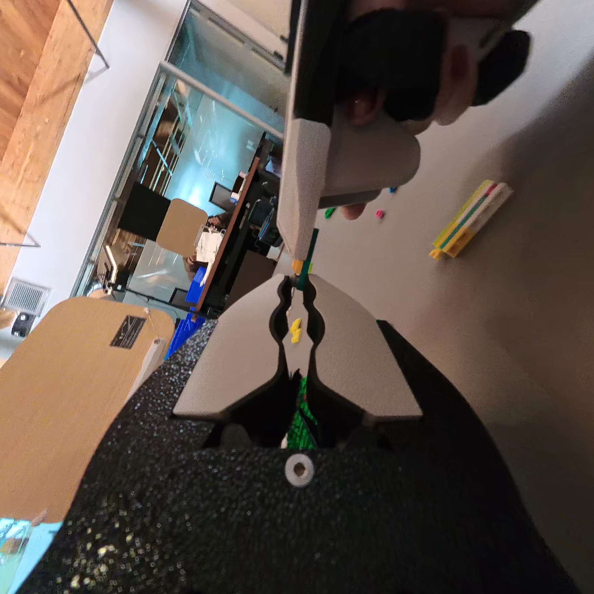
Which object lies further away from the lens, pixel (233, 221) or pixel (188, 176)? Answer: Pixel (188, 176).
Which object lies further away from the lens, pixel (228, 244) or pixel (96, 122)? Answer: Pixel (96, 122).
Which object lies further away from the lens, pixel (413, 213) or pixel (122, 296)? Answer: Pixel (122, 296).
